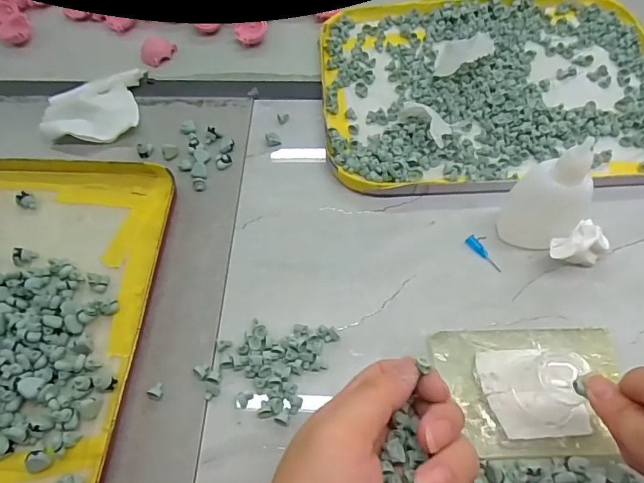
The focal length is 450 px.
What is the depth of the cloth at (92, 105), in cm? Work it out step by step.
Endpoints: (41, 133), (145, 70)
True size ≈ 9.9 cm
Size in the image = √((145 − 41)² + (133 − 70)²) = 122 px
Depth = focal length × true size ÷ size in the image = 450 × 9.9 ÷ 122 = 36.5 cm
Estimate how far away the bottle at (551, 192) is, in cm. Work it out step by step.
Endpoints: (594, 138), (512, 245)
True size ≈ 8.2 cm
Size in the image = √((594 − 512)² + (245 − 138)²) = 135 px
Depth = focal length × true size ÷ size in the image = 450 × 8.2 ÷ 135 = 27.3 cm
